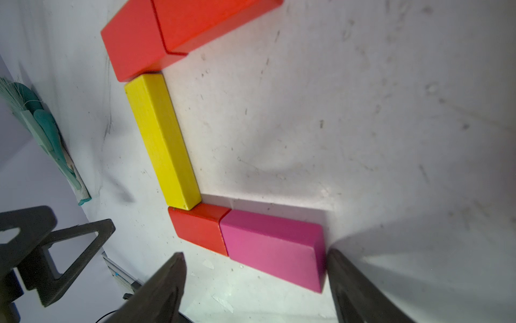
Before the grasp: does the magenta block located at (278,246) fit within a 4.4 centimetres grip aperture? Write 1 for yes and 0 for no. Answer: 1
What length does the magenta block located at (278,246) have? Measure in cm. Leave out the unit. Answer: 6.2
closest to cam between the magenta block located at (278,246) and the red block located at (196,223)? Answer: magenta block
